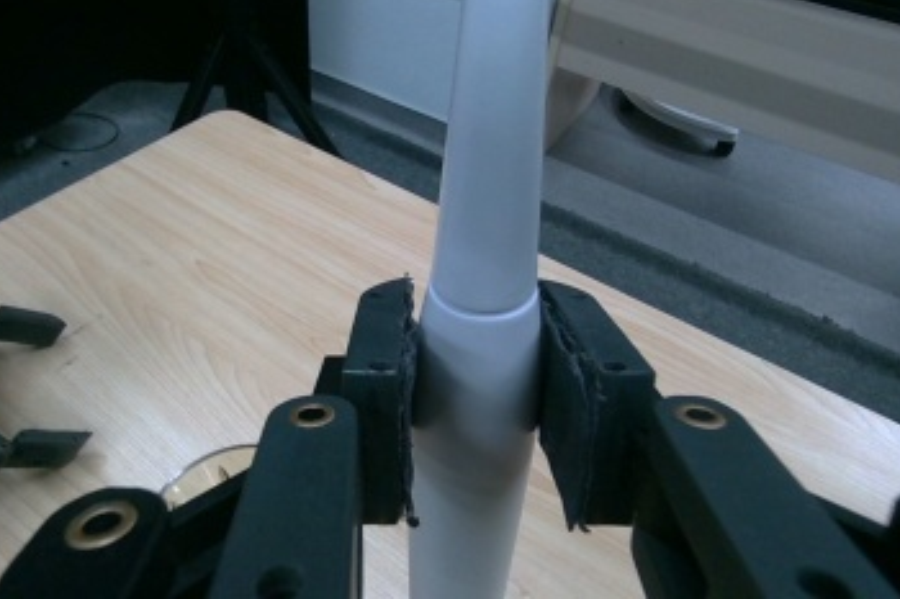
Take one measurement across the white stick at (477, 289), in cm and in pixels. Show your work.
Real span ~ 1.7 cm
Edges: (428, 287), (538, 293)
Span in pixels = sqrt((538 - 428)**2 + (293 - 287)**2) = 110 px
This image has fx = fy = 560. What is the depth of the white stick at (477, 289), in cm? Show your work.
Distance from the camera = focal length * real span / span in pixels = 560 * 1.7 / 110 = 8.7 cm
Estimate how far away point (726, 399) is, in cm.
39.5
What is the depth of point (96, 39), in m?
1.445
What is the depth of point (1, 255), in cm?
43.4
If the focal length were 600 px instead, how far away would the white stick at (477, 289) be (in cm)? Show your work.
Distance from the camera = focal length * real span / span in pixels = 600 * 1.7 / 110 = 9.3 cm
